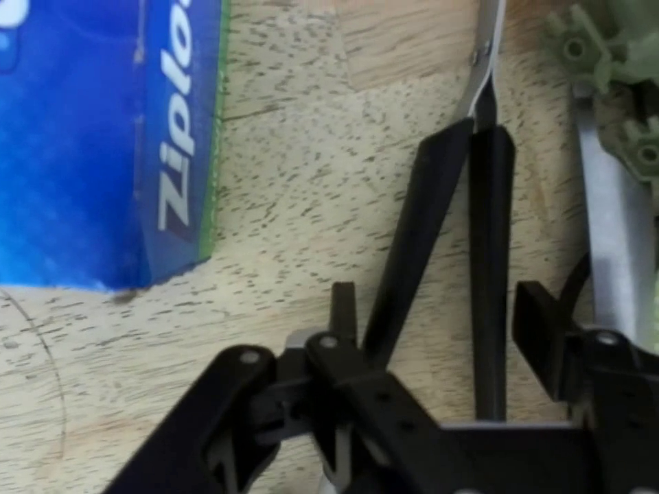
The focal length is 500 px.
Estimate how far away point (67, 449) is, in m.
0.172
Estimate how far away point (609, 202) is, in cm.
16.7
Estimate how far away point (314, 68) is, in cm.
16.7
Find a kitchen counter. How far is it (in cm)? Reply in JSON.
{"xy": [286, 205], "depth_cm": 17.0}
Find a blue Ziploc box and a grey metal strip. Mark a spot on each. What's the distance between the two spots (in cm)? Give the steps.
Blue Ziploc box: pixel (60, 151), depth ≈ 9.0 cm
Grey metal strip: pixel (619, 241), depth ≈ 16.7 cm
Gap across the image ≈ 14.2 cm
Depth gap = 16.7 − 9.0 = 7.7 cm
Distance = √(gap across the image² + depth gap²) = √(14.2² + 7.7²) = 16.2 cm
